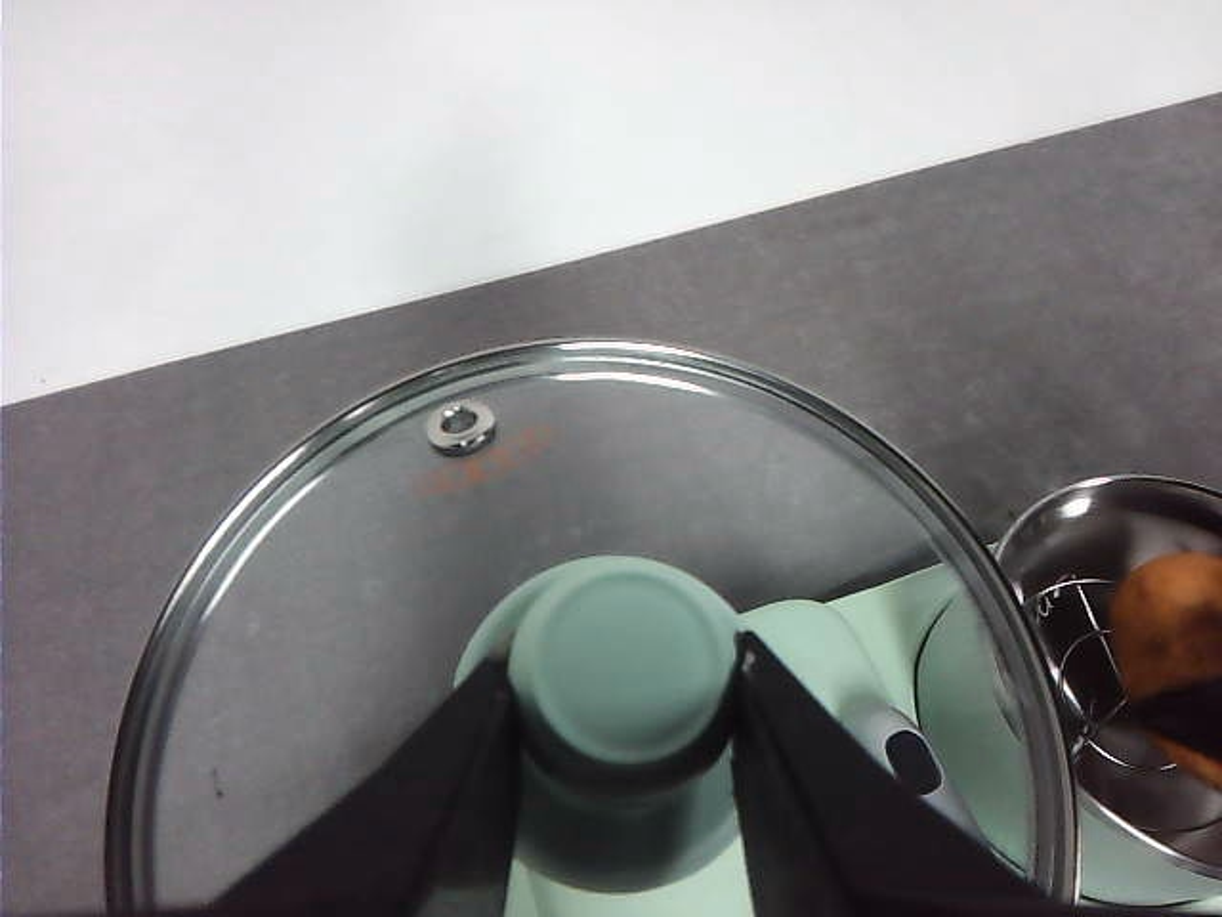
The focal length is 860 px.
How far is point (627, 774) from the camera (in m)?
0.102
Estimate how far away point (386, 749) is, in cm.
15.0
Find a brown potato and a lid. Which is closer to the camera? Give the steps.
Brown potato: at (1165, 612), depth ≈ 34.6 cm
Lid: at (319, 621), depth ≈ 15.5 cm
Compare the depths: 15.5 < 34.6
Answer: lid
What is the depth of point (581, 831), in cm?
11.3
